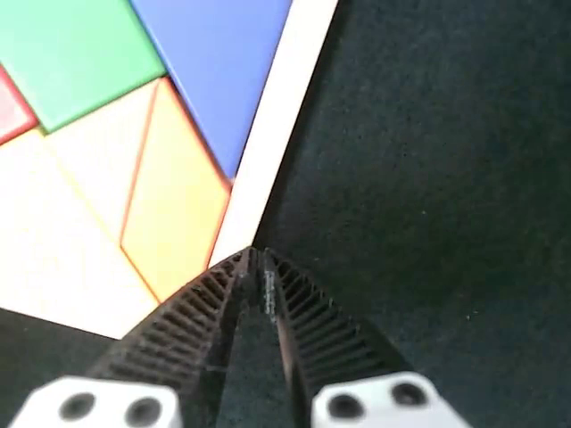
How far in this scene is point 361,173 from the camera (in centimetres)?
11.5

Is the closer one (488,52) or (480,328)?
(488,52)

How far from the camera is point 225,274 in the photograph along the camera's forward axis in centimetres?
11.4

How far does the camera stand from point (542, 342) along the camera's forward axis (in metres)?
0.133

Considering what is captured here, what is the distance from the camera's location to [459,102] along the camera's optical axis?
108mm

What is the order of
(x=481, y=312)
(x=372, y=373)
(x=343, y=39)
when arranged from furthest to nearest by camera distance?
(x=481, y=312)
(x=343, y=39)
(x=372, y=373)

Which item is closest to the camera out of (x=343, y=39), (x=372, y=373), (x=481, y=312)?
(x=372, y=373)

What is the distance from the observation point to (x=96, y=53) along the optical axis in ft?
0.339

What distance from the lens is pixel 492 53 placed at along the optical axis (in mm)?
104

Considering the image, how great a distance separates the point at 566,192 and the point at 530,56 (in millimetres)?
40

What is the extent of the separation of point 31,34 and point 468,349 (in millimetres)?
158

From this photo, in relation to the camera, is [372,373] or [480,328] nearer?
[372,373]

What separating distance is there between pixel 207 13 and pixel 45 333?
113mm

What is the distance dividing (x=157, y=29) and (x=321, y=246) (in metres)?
0.074

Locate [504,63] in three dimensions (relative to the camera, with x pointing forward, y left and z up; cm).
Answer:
(10.4, -5.7, 3.7)

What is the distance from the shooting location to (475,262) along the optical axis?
12.4 cm

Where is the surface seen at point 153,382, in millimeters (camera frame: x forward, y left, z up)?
(80, 25, -34)

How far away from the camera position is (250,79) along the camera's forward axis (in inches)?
4.11

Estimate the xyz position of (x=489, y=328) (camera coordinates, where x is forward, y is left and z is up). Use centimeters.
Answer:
(13.2, -6.8, -3.9)

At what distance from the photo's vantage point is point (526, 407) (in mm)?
143

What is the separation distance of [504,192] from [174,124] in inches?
3.71

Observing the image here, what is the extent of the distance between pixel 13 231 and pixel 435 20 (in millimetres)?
129
